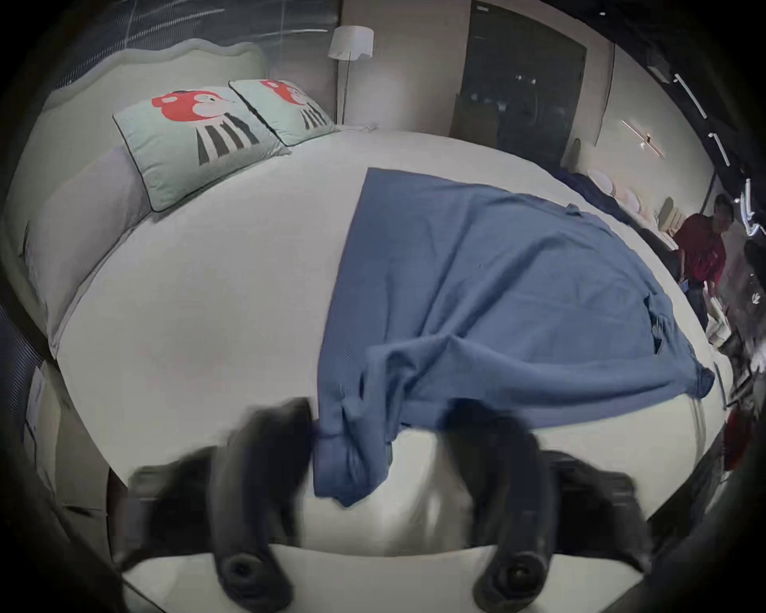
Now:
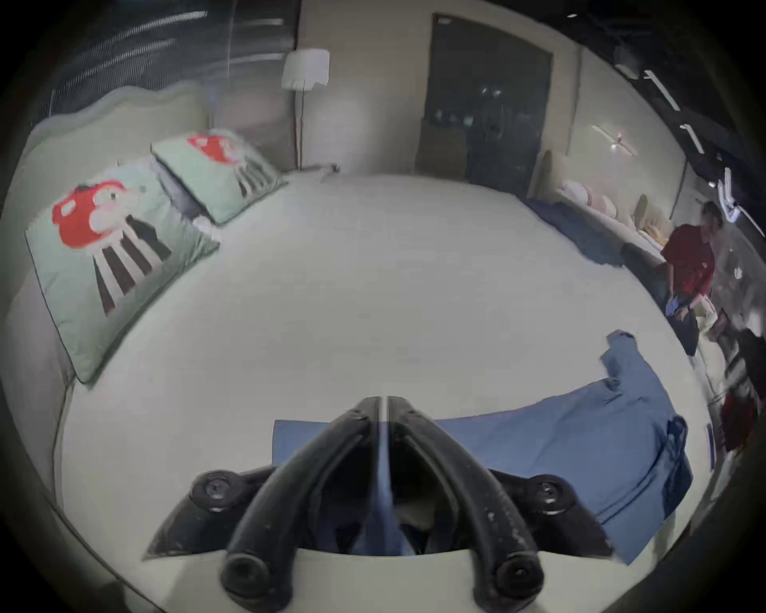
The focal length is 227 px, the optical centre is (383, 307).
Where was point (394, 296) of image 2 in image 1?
[432, 172]
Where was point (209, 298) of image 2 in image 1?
[292, 166]
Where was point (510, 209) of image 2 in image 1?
[529, 167]
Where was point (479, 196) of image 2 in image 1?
[502, 156]
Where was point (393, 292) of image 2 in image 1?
[431, 171]
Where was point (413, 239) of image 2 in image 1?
[446, 159]
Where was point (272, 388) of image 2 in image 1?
[349, 187]
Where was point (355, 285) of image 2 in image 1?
[404, 165]
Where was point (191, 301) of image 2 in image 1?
[275, 168]
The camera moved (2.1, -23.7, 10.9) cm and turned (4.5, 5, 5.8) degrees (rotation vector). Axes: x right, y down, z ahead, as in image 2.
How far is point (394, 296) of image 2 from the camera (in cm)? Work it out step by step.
Match in image 1: (432, 172)
Lens distortion: too large to triangulate
Depth ≈ 32.6 cm
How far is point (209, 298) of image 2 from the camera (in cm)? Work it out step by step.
Match in image 1: (292, 166)
Lens distortion: too large to triangulate
Depth ≈ 30.2 cm
